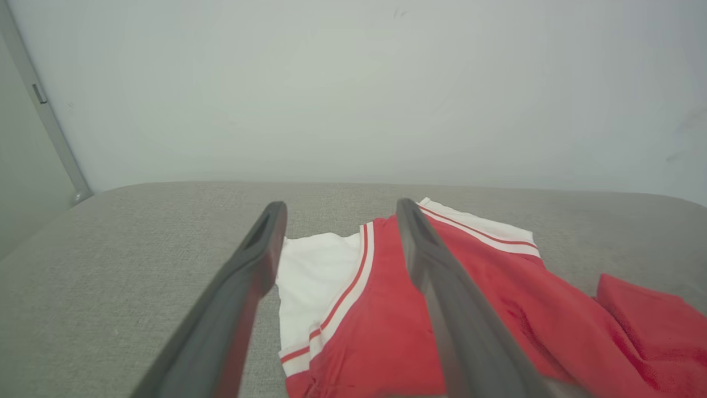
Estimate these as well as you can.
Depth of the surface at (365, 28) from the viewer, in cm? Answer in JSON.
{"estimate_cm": 46.9}
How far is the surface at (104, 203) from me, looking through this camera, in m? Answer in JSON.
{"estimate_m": 0.379}
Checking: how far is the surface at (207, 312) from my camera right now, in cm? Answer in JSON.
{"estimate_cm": 6.2}
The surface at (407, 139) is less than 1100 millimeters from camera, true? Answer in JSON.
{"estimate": true}
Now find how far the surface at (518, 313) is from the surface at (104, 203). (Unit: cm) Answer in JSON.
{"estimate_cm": 51.1}
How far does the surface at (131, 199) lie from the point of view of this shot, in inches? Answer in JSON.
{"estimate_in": 15.1}
